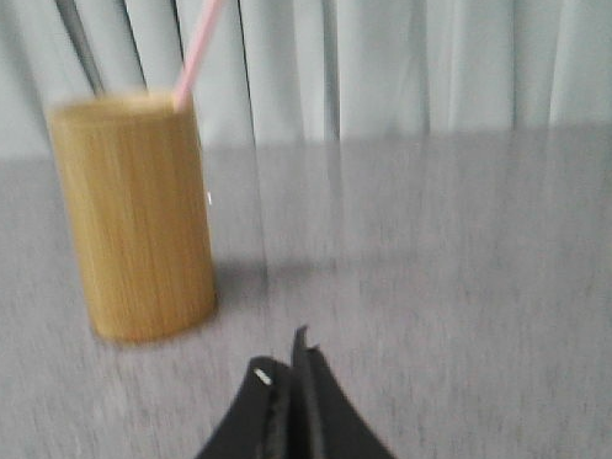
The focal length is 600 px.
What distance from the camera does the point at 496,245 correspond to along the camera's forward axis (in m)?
0.458

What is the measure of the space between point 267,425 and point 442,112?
2.343 ft

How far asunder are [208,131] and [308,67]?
0.150m

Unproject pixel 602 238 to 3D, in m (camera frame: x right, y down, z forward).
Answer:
(0.217, 0.006, 0.458)

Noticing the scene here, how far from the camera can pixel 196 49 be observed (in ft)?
1.114

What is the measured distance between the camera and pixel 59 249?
0.503m

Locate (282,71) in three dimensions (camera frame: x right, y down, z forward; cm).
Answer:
(-2.9, -19.3, 74.3)

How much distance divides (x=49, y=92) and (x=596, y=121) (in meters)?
0.670

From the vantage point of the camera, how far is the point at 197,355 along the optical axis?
34.4cm

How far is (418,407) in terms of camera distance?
29.1 centimetres

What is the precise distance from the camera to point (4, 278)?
0.455 meters

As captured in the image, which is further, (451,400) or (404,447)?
(451,400)

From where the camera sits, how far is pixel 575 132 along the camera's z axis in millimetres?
741

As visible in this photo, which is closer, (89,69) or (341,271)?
(341,271)

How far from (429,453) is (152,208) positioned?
7.30 inches

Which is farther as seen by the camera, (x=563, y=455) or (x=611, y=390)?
(x=611, y=390)

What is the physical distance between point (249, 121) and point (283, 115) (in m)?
0.045

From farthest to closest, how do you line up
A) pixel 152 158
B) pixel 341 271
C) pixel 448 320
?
pixel 341 271 → pixel 448 320 → pixel 152 158

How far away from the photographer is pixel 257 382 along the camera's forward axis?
0.099 m

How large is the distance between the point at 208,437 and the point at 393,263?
20.4 cm

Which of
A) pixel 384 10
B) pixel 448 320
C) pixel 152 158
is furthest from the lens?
pixel 384 10

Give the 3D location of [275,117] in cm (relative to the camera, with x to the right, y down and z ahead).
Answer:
(-3.9, -14.1, 76.4)

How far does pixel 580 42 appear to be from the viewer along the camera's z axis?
71.7 cm
